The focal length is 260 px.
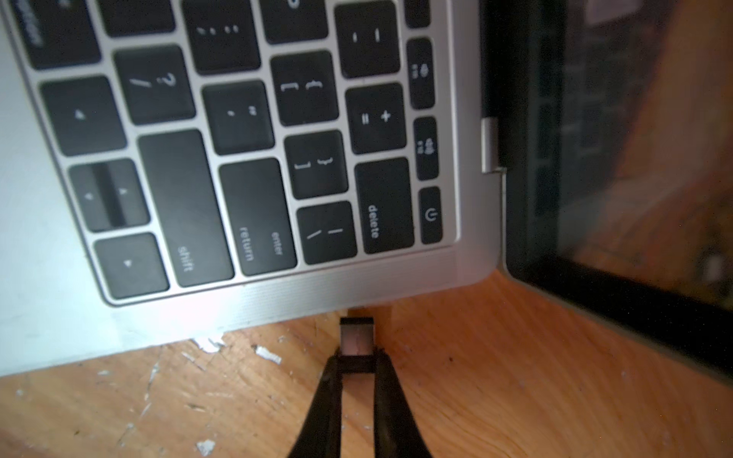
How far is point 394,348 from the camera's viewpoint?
0.329 ft

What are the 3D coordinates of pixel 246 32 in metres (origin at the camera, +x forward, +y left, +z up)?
(0.061, 0.027, 0.043)

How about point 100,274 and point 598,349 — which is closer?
point 100,274

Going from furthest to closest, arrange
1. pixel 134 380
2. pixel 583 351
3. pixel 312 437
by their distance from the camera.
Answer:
pixel 583 351 → pixel 134 380 → pixel 312 437

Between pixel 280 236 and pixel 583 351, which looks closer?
pixel 280 236

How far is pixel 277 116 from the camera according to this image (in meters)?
0.066

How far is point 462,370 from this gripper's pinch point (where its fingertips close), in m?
0.044

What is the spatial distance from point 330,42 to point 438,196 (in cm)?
4.9

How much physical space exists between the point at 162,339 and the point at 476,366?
0.377 ft

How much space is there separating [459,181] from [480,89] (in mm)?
24

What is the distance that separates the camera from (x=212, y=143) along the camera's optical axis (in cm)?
6.5

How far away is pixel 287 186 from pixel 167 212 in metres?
0.031

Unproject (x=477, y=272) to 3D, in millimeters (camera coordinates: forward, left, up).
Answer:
(88, -41, -16)

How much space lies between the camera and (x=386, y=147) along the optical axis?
7.2 centimetres

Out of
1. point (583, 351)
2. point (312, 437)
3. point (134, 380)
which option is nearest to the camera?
point (312, 437)

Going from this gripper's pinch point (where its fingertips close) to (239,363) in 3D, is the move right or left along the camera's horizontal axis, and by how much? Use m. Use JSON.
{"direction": "left", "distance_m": 0.044}

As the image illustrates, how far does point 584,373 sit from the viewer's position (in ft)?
0.374

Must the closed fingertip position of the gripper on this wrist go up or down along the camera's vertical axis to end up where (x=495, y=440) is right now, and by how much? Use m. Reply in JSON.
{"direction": "down", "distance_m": 0.041}

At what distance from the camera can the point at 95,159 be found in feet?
0.204

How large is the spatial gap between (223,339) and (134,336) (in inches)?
0.97

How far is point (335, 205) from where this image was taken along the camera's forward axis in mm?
74

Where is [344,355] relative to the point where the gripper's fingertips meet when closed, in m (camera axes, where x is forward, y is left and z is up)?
(-0.003, 0.006, 0.006)

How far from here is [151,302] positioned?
2.88 inches

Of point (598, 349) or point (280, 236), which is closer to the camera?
point (280, 236)

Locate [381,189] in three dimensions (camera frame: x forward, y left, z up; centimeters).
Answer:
(7.5, -0.7, 0.9)

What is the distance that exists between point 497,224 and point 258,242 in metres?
0.074

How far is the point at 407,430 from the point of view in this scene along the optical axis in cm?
6.2
